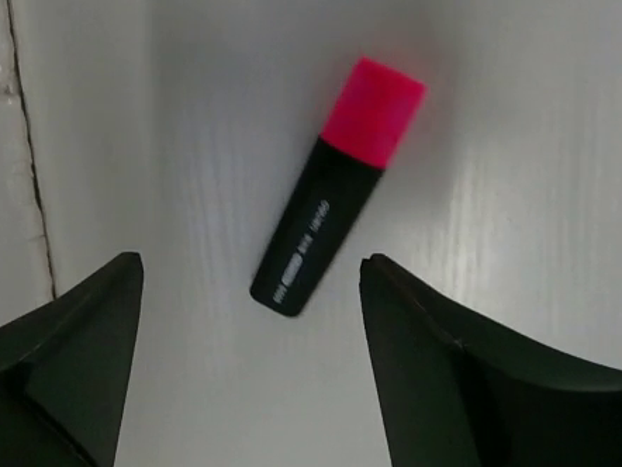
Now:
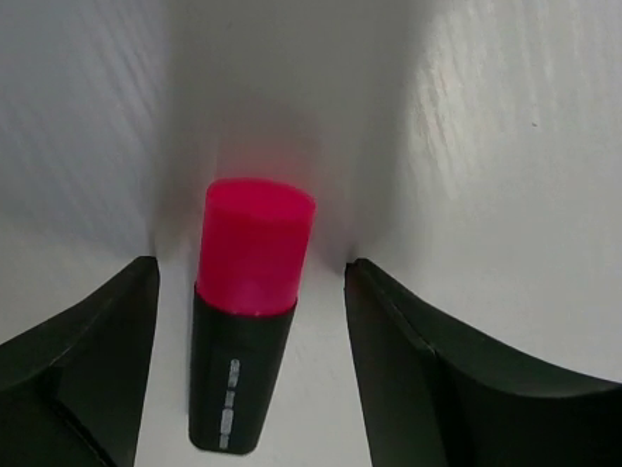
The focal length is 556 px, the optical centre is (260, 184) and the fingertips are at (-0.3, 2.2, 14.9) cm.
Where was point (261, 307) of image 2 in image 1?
[366, 155]
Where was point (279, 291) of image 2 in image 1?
[382, 148]
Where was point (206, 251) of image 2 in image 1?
[340, 104]
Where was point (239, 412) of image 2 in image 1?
[307, 263]
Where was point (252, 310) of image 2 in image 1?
[360, 155]
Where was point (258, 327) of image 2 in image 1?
[357, 176]
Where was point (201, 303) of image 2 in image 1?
[322, 145]
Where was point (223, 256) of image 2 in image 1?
[355, 107]
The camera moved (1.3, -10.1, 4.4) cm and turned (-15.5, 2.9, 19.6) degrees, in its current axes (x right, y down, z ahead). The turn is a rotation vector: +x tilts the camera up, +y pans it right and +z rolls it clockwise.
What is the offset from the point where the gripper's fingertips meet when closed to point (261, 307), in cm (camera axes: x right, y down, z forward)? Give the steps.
Same point in image 1: (366, 155)
Lens distortion: small
Without the rotation = (366, 155) rotated by (15.5, -2.9, -19.6) degrees = (300, -30)
Disparity in y = -30 − 307 = -337 px
Pixels from centre = -30 − 184 = -214 px
Depth = (focal length × move down − pixels from centre × move ahead) / disparity = (556 × (-10.1) − (-214) × 4.4) / (-337) = (-5615.6 − (-941.6)) / (-337) = -4674 / (-337) = 13.9 cm
Right of the camera = (x − centre x) × depth / focal length = (261 − 260) × 13.9 / 556 = 0.0 cm
Down from the camera = (y − centre y) × depth / focal length = (307 − 184) × 13.9 / 556 = 3.1 cm
Offset = (right, down, depth) − fingertips = (0.0, 3.1, 13.9) − (-0.3, 2.2, 14.9) = (0.3, 0.9, -1.0) cm
Is that point where the fingertips would close? yes
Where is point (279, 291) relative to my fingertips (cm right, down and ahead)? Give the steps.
Same point in image 1: (382, 148)
Lens distortion: small
Without the rotation = (382, 148) rotated by (15.5, -2.9, -19.6) degrees = (313, -43)
Disparity in y = -43 − 291 = -334 px
Pixels from centre = -43 − 184 = -227 px
Depth = (focal length × move down − pixels from centre × move ahead) / disparity = (556 × (-10.1) − (-227) × 4.4) / (-334) = (-5615.6 − (-998.8)) / (-334) = -4616.8 / (-334) = 13.8 cm
Right of the camera = (x − centre x) × depth / focal length = (279 − 260) × 13.8 / 556 = 0.5 cm
Down from the camera = (y − centre y) × depth / focal length = (291 − 184) × 13.8 / 556 = 2.7 cm
Offset = (right, down, depth) − fingertips = (0.5, 2.7, 13.8) − (-0.3, 2.2, 14.9) = (0.8, 0.5, -1.1) cm
Is that point where the fingertips would close? yes
